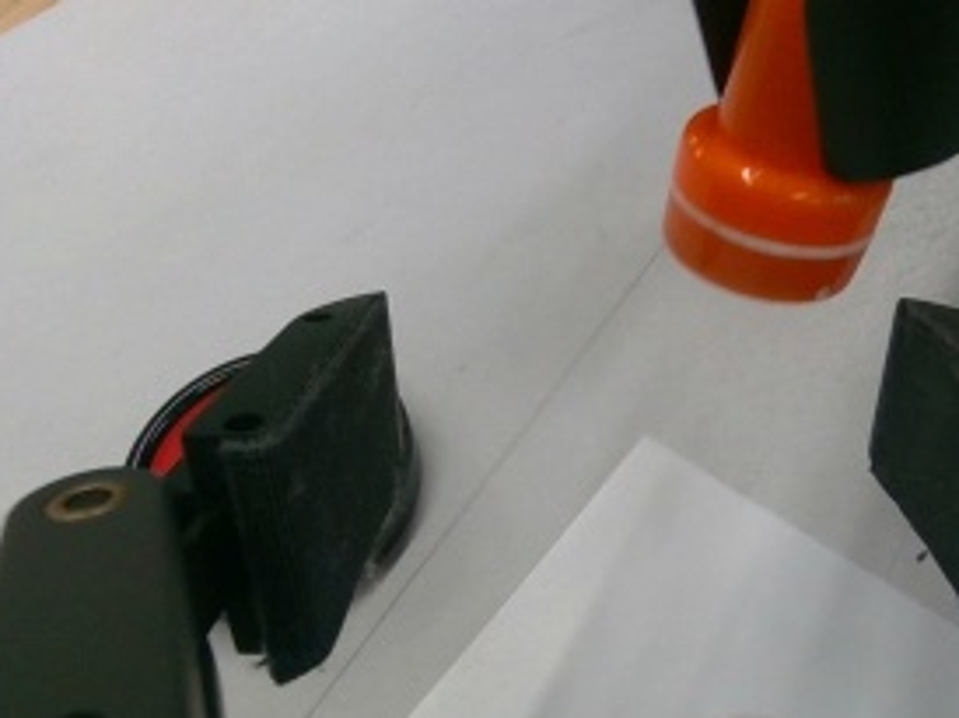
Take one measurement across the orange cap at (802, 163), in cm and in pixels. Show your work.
True size ≈ 2.4 cm
Opposite edges: (701, 112), (882, 203)
Size in pixels = sqrt((882 - 701)^2 + (203 - 112)^2) = 203 px
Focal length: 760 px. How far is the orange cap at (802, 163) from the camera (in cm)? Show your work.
Depth = focal length * true size / size in pixels = 760 * 2.4 / 203 = 9.0 cm
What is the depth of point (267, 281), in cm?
22.7
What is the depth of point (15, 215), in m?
0.249
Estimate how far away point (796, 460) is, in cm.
18.6
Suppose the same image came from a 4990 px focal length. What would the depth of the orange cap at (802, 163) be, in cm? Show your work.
Depth = focal length * true size / size in pixels = 4990 * 2.4 / 203 = 59.0 cm
